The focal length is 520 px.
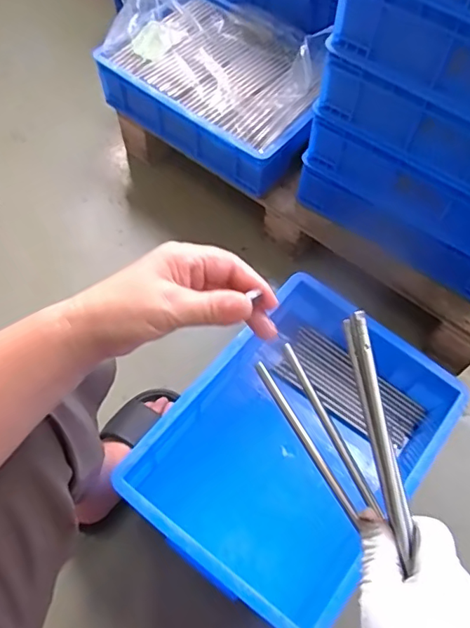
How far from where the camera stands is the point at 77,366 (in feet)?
1.199

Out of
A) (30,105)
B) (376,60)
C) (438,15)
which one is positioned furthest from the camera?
(30,105)

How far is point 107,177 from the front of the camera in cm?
119.8

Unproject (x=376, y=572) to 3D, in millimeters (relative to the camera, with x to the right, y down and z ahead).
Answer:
(87, 158, 317)

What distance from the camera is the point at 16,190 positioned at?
1.155m

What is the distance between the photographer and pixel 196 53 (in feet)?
3.286

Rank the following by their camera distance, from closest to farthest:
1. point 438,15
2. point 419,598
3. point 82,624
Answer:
point 419,598 → point 438,15 → point 82,624

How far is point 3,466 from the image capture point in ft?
1.261

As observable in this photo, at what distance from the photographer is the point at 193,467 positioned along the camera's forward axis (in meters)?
0.757

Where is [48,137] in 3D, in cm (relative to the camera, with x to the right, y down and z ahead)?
(-42.8, -40.5, 120.6)

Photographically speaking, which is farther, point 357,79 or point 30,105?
point 30,105

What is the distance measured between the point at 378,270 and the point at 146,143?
0.573m

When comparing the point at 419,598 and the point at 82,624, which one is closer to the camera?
the point at 419,598

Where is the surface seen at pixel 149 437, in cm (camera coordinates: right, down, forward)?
(-11.1, 16.0, 66.9)

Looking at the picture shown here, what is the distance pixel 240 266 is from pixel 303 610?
0.529 m

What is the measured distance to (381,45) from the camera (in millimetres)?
666

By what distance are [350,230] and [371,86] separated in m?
0.309

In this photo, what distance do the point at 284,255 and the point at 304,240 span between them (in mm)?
52

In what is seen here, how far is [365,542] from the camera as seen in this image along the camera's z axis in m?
0.332

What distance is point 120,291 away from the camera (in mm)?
354

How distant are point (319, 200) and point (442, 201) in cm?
23.7

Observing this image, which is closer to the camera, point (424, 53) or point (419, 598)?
point (419, 598)

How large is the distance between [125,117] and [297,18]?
398 mm
